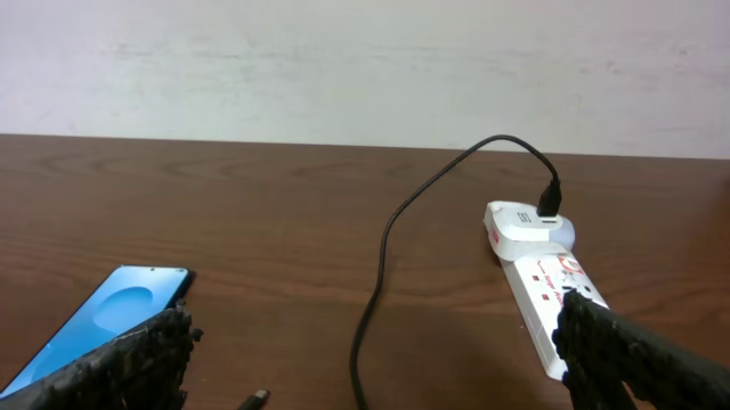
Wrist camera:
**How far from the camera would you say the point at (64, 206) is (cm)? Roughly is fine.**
I'd say 45cm.

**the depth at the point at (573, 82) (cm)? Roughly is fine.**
Maybe 56cm.

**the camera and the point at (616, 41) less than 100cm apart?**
yes

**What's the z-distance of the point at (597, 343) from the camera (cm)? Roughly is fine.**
Looks like 8cm.

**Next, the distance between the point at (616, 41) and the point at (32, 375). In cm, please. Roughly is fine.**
They're about 74cm apart.

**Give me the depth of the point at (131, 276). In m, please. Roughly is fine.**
It's 0.33m away.

